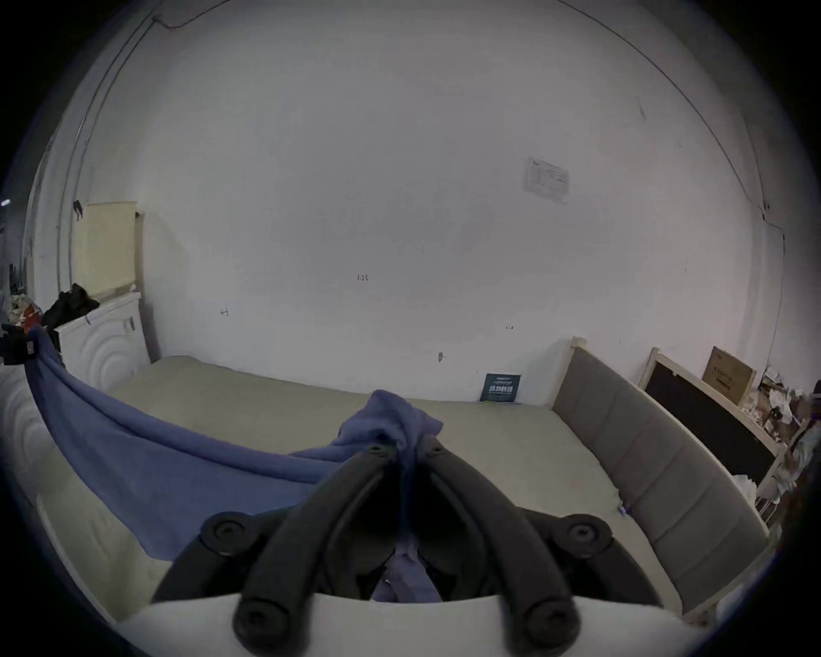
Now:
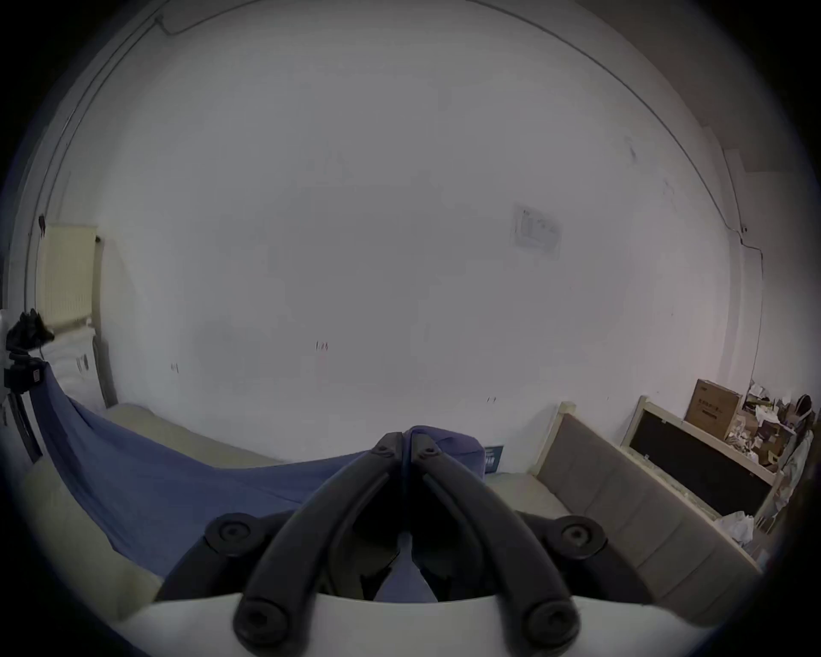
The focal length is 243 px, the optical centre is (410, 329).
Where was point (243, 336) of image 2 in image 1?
[289, 277]
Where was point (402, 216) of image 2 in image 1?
[424, 168]
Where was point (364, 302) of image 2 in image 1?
[395, 241]
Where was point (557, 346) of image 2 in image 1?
[569, 283]
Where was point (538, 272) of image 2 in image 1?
[548, 215]
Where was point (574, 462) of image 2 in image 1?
[584, 392]
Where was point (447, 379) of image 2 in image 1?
[468, 307]
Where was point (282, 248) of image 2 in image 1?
[321, 201]
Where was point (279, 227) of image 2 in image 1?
[318, 183]
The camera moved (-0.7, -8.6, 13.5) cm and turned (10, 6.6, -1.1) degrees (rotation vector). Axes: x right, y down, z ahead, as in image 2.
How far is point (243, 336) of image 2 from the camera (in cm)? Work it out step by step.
Match in image 1: (289, 277)
Lens distortion: too large to triangulate
Depth ≈ 68.2 cm
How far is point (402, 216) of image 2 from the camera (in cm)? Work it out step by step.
Match in image 1: (424, 168)
Lens distortion: too large to triangulate
Depth ≈ 69.8 cm
